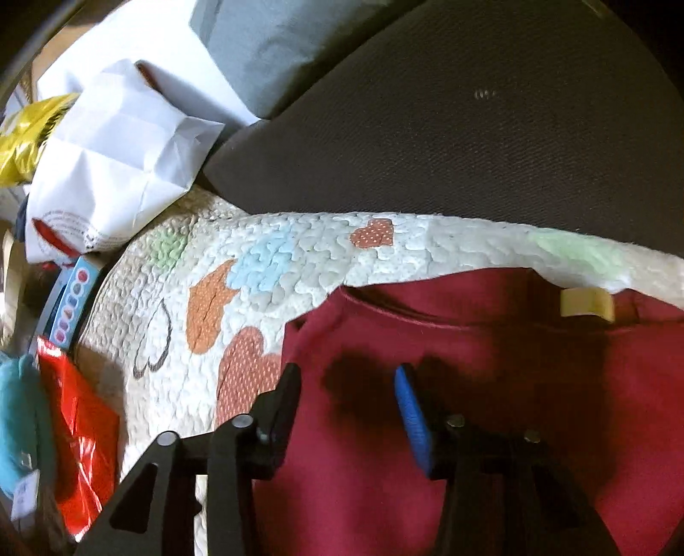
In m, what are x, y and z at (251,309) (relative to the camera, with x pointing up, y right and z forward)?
(-0.005, -0.087, 0.237)

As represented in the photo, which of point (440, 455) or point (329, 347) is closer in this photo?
point (440, 455)

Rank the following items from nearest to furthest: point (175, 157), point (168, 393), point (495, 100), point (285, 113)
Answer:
point (495, 100), point (285, 113), point (168, 393), point (175, 157)

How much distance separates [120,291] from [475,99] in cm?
54.2

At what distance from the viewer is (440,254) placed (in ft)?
0.61

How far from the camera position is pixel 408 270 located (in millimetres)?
190

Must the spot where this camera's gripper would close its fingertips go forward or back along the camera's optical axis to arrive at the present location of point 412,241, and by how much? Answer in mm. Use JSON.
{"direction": "forward", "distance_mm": 75}

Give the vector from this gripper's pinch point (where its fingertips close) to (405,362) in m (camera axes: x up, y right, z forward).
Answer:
(0.006, 0.031, 0.003)

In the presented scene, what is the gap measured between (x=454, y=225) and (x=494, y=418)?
158 mm

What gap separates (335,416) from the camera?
0.13m

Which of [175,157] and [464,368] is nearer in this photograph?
[464,368]

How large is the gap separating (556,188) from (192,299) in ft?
1.28

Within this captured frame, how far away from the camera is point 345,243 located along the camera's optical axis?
0.23m

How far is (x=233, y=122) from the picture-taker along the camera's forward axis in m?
0.37

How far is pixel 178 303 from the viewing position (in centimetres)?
30.0

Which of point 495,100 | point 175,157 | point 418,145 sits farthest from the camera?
point 175,157

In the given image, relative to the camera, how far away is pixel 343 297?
0.457 feet

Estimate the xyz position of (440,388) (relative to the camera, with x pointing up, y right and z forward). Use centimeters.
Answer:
(-4.3, 4.9, 12.3)

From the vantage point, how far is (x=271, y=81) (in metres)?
0.18

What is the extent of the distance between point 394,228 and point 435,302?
9.8cm

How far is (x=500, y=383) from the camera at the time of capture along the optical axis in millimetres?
111

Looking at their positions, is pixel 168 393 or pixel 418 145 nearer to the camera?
pixel 418 145

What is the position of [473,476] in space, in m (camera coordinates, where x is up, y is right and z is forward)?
(-0.046, 0.034, 0.053)

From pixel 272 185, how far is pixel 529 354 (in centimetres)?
31.6

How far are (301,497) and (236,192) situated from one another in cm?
38.2

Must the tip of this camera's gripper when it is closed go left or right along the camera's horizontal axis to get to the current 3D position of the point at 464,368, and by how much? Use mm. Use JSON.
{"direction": "right", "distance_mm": 61}

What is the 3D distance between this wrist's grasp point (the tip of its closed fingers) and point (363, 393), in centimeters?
1.4
